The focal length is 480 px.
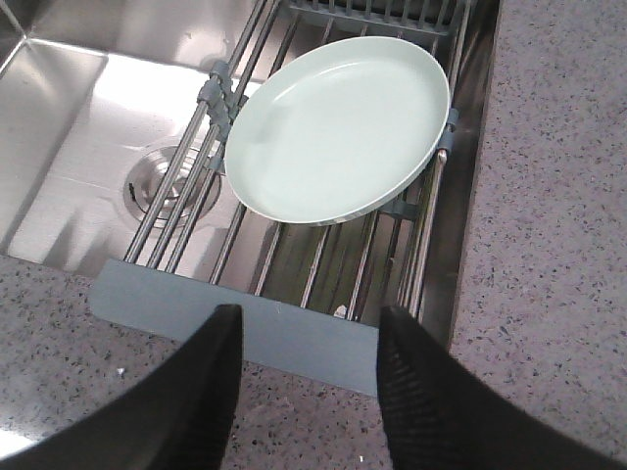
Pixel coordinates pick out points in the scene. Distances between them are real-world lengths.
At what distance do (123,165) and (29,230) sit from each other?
4.72 inches

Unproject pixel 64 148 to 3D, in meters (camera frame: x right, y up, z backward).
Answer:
(-0.294, 0.084, -0.571)

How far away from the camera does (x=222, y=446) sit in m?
0.099

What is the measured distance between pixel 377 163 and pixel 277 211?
0.081 meters

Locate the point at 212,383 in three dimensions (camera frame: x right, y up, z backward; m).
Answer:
(-0.018, -0.029, -0.086)

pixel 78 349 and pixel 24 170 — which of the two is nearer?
pixel 78 349

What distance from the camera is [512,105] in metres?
0.323

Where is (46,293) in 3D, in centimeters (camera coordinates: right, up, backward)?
(-15.4, -4.3, -27.8)

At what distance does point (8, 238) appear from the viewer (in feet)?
1.672

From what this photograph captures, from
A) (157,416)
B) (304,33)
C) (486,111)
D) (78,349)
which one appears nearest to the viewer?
(157,416)

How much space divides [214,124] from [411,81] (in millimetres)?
158

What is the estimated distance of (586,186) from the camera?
0.957ft

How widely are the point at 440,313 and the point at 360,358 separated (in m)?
0.060

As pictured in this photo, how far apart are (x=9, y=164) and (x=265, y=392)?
0.465 m

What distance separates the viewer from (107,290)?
270 mm

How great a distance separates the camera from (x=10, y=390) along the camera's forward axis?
0.840 feet

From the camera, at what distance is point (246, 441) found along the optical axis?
244mm

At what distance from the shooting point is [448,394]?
7.9 centimetres

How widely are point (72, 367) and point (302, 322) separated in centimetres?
12.6

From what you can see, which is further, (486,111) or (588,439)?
(486,111)

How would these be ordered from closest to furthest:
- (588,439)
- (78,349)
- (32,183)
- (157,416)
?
(157,416), (588,439), (78,349), (32,183)

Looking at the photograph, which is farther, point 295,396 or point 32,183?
point 32,183

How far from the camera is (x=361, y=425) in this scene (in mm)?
244
